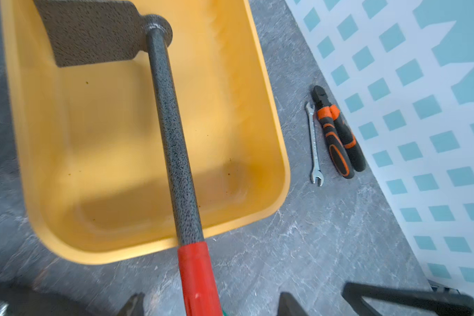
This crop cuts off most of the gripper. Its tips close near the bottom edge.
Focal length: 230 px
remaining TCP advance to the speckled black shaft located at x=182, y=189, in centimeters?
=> 11.5 cm
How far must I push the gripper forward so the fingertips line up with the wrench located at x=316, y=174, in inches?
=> 11.0 in
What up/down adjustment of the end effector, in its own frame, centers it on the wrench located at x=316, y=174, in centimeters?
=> Down by 7.5 cm
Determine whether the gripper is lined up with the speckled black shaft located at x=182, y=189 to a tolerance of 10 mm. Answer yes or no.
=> No
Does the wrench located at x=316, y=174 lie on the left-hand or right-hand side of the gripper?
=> Right
